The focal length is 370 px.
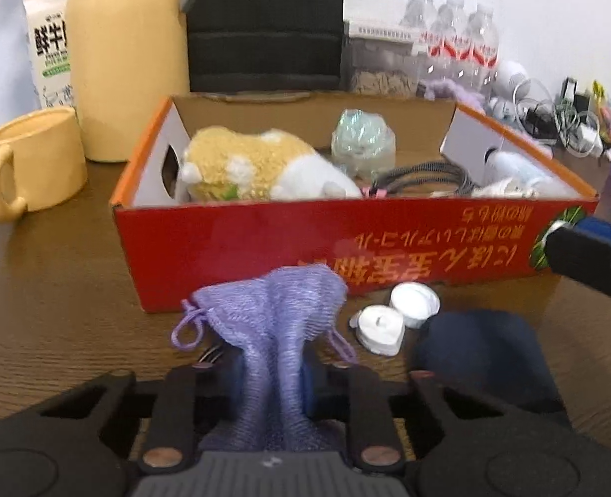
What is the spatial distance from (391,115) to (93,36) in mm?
327

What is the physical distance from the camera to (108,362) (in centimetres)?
16.9

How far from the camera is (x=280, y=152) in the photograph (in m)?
0.254

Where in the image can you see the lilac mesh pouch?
(276,318)

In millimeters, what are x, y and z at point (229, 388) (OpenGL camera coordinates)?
(-20, -37, -92)

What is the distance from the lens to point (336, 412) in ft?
0.307

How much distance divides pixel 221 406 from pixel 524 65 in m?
0.828

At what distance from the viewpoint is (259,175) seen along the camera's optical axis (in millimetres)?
246

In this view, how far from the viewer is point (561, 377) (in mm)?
175

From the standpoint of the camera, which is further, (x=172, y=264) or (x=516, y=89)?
(x=516, y=89)

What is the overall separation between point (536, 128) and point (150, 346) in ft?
2.499

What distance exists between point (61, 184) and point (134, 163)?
0.161 m

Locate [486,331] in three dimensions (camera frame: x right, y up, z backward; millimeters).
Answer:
(93, -41, -171)

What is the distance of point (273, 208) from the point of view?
0.168 meters

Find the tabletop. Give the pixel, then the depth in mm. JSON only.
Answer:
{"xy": [1, 313], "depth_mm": 182}

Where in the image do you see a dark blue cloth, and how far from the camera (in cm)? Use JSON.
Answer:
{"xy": [485, 353], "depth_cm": 15.8}

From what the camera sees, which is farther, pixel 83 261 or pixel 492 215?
pixel 83 261

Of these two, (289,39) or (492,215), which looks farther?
(289,39)

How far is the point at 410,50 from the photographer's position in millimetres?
451

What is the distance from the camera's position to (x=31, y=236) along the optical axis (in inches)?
9.93
